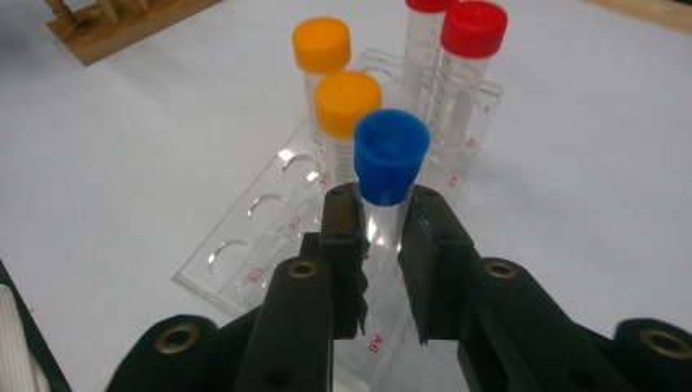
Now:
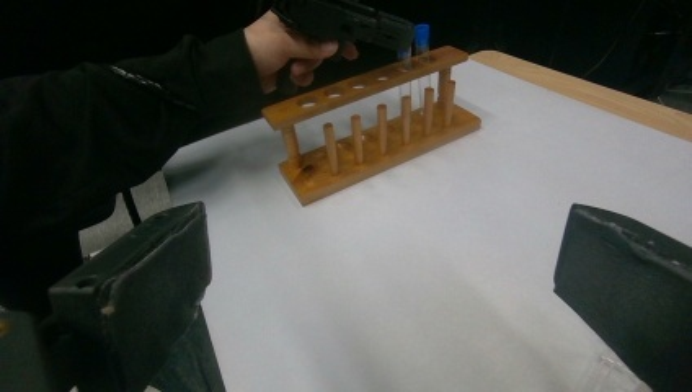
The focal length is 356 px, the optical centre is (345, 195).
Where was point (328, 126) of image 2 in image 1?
out of view
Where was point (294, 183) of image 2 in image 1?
[67, 41]
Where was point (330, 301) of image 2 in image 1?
[115, 145]
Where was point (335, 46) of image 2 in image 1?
out of view
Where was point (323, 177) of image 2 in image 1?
[103, 29]
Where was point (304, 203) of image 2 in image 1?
[86, 62]
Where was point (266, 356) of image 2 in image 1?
[42, 207]
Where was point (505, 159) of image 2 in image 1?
out of view
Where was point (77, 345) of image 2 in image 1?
on the gripper
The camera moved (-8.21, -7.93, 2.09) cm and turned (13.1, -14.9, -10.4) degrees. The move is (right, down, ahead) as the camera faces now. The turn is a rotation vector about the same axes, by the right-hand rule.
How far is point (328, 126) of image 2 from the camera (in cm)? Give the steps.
Same point in image 1: out of view, so can't triangulate
Estimated depth ≈ 34.0 cm
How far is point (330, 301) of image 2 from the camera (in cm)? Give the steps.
Same point in image 1: (115, 145)
Lens distortion: small
Corrected for the turn = (115, 145) rotated by (-13.1, 14.9, 10.4) degrees = (236, 200)
Disparity in y = 200 − 301 = -101 px
Pixels from centre = 200 − 195 = 5 px
Depth = (focal length × move down − pixels from centre × move ahead) ÷ disparity = (356 × (-7.93) − 5 × 2.09) ÷ (-101) = (-2823.08 − 10.45) ÷ (-101) = -2833.53 ÷ (-101) = 28.1 cm
